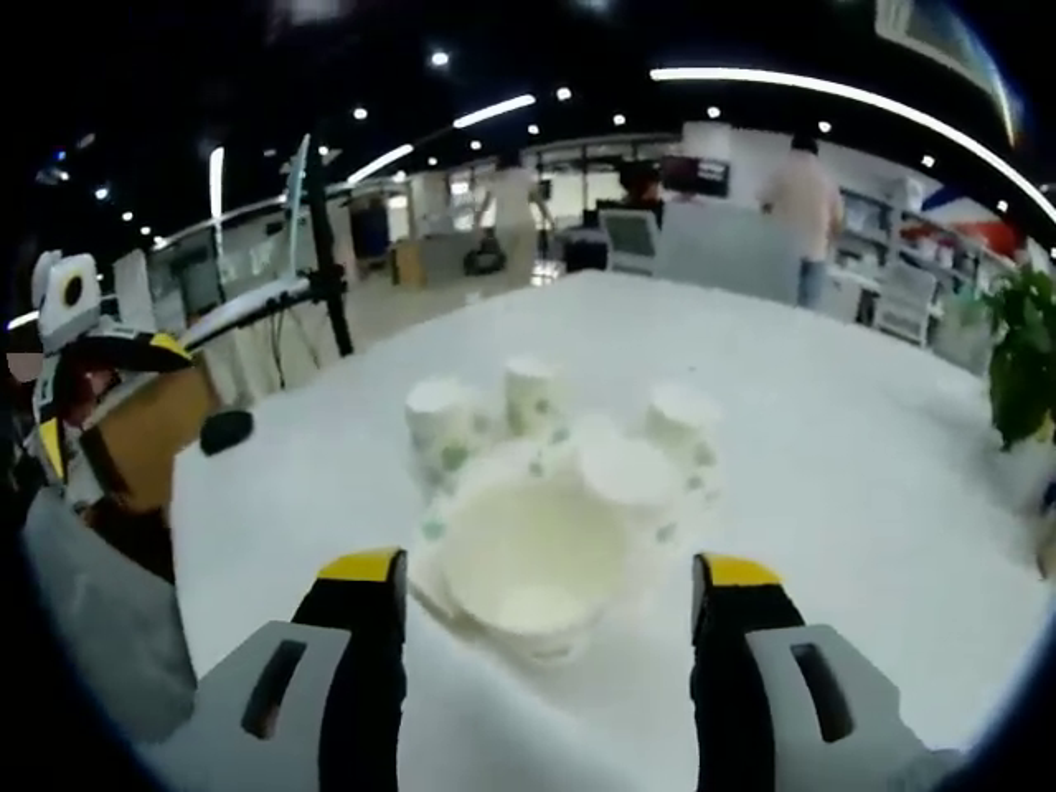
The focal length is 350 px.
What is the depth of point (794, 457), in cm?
26.2
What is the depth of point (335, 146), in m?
3.317
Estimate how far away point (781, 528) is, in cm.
20.0
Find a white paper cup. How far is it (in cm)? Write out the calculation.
Pixel: (537, 405)
Endpoints: (505, 396), (565, 396)
Size in the image = 565 − 505 = 60 px
True size ≈ 4.4 cm
Depth = focal length × true size ÷ size in the image = 350 × 4.4 ÷ 60 = 25.7 cm
